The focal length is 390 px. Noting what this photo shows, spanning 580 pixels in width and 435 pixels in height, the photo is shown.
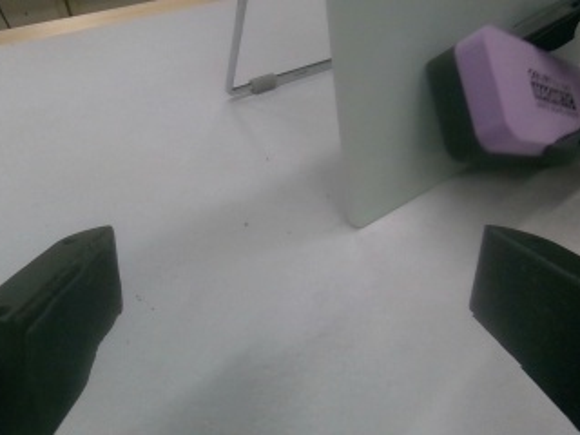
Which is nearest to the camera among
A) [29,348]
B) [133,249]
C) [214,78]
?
[29,348]

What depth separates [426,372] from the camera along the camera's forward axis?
0.485ft

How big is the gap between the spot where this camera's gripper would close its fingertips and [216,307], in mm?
60

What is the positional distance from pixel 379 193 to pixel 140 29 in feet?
0.927

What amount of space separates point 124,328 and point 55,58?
0.849ft

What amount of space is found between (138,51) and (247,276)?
242mm

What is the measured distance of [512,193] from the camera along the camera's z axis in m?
0.223

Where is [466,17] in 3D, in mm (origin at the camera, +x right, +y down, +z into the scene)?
(83, -94, 192)

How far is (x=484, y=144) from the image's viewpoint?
160 millimetres

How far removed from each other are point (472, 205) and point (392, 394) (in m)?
0.115

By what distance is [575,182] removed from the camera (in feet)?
0.766

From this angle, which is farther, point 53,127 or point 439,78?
point 53,127

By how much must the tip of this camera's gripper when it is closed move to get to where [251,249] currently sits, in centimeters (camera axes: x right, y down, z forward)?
(-1.8, 0.7, 6.6)

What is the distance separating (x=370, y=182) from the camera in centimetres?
18.5

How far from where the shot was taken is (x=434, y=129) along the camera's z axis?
202 mm

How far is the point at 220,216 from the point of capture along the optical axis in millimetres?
192

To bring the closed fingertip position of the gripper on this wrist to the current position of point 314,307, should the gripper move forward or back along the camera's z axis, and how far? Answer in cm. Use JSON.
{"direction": "forward", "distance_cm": 4.9}

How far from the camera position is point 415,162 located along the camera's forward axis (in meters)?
0.201

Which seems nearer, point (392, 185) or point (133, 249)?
point (133, 249)

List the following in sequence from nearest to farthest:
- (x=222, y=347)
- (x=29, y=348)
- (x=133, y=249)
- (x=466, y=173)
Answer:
(x=29, y=348) → (x=222, y=347) → (x=133, y=249) → (x=466, y=173)

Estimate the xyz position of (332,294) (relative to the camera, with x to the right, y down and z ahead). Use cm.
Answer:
(1.7, 3.2, 16.7)

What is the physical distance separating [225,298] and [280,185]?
0.075 m

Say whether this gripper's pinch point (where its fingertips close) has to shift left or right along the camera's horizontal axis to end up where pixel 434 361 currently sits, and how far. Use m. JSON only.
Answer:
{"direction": "right", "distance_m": 0.054}

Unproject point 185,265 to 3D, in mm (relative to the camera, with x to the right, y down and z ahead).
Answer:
(-46, 21, 171)

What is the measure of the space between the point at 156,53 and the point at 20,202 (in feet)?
0.588

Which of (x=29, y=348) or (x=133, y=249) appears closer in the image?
(x=29, y=348)

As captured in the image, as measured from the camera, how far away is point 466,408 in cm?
14.0
